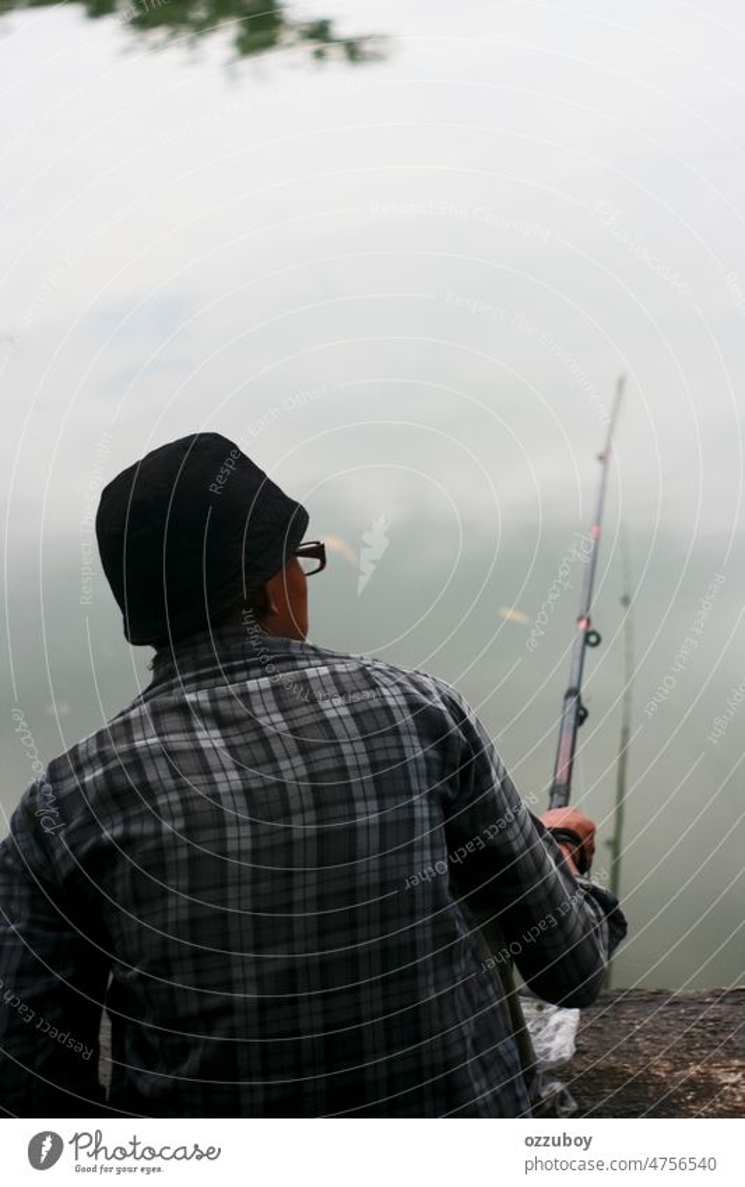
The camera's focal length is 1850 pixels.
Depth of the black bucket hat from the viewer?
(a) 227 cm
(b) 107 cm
a

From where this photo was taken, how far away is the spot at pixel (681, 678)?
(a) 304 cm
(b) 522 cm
a

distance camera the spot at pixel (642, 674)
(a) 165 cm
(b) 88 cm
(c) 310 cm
c

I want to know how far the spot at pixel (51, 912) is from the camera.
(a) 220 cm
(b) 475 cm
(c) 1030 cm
a

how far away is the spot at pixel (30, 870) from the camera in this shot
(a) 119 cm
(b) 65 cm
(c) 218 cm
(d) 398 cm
c

